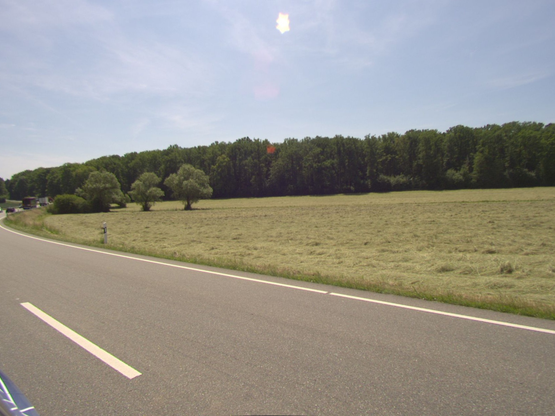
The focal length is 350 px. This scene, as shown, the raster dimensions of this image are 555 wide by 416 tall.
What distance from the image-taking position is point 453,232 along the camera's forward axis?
22.8 meters

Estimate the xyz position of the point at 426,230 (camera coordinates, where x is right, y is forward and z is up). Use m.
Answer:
(10.67, 24.94, -1.56)

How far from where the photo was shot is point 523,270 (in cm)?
1127

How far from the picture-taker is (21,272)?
8880 mm

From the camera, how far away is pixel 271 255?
60.2ft

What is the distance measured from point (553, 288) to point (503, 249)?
6434 mm

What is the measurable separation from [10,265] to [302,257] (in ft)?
37.0

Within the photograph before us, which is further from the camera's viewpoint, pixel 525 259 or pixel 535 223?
pixel 535 223

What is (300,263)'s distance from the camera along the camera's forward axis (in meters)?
15.3

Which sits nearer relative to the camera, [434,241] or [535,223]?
[434,241]

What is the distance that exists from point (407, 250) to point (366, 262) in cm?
362

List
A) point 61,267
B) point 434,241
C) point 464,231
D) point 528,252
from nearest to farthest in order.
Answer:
1. point 61,267
2. point 528,252
3. point 434,241
4. point 464,231

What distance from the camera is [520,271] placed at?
1133cm

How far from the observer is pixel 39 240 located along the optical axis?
64.9 feet

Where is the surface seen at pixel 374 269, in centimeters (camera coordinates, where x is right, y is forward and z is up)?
(374, 1339, -231)

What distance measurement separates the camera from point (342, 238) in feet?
76.4

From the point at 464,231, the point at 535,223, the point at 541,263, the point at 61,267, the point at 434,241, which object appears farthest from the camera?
the point at 535,223

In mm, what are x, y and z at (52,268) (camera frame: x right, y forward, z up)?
(-6240, 9547, -1625)

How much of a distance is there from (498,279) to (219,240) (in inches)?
792

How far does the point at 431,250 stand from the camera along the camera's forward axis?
53.4ft

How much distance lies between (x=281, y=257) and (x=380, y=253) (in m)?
4.86

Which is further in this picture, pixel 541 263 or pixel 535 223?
pixel 535 223

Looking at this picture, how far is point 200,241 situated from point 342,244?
11490 millimetres
